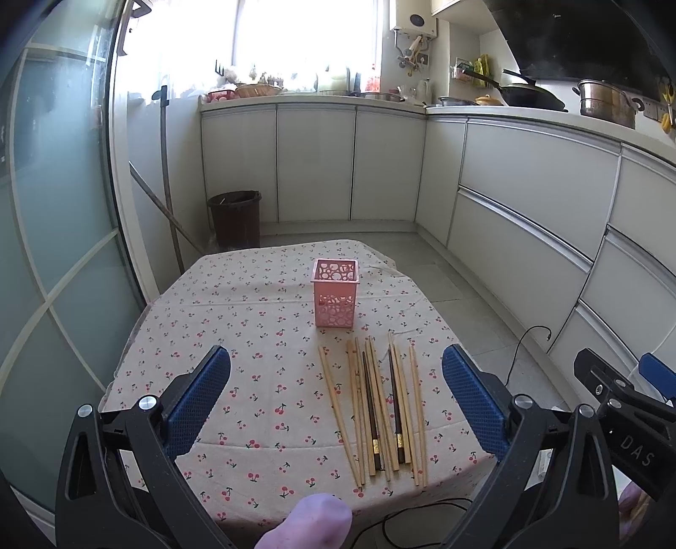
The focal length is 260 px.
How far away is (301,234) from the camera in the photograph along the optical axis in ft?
4.80

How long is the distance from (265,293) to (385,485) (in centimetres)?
42.7

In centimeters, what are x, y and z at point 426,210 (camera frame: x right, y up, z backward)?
(49.3, 36.4, -136.3)

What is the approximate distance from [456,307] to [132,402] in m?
1.04

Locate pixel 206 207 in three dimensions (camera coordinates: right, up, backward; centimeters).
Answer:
(-69.8, 36.1, -123.0)

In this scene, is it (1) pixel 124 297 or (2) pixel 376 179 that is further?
(2) pixel 376 179

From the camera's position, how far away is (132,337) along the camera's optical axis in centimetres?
38.9

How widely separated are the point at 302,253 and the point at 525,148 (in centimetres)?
79.3

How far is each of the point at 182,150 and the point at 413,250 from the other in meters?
1.24

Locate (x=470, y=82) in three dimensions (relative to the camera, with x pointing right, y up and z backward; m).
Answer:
(0.889, 1.293, -1.218)

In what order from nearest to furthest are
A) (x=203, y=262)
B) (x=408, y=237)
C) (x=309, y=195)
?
(x=203, y=262) < (x=309, y=195) < (x=408, y=237)

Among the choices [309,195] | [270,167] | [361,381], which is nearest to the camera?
[361,381]

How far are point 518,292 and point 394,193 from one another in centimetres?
90.6

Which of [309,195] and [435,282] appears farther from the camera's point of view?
[309,195]

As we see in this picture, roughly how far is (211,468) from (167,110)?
1079 millimetres

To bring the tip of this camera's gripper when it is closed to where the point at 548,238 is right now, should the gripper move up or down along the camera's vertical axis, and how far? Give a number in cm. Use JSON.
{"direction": "up", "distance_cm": 14.7}

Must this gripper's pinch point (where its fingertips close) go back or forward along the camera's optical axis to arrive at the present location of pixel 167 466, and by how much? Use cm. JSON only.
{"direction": "back", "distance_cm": 9.1}

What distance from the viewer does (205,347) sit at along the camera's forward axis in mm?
397

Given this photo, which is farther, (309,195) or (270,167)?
(309,195)

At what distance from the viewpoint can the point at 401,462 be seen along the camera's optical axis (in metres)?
0.25

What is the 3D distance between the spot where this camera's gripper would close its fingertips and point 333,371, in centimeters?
26.9

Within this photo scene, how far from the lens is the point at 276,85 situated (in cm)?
144.0

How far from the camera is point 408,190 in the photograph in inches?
55.80

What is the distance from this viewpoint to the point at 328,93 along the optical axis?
1406mm

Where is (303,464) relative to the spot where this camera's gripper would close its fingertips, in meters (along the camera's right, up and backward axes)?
(-0.041, -0.188, -0.116)

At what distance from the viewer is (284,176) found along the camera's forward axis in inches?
49.84

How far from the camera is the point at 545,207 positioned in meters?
0.58
